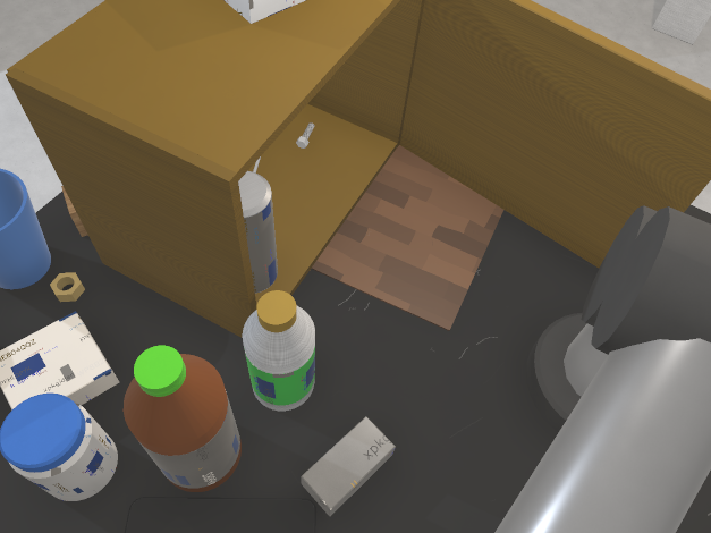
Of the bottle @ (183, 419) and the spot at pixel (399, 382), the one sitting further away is the spot at pixel (399, 382).
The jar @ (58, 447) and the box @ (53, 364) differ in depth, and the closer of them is the jar.
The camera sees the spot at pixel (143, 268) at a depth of 59.1 centimeters.
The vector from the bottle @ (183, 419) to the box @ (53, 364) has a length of 20.8 centimeters.
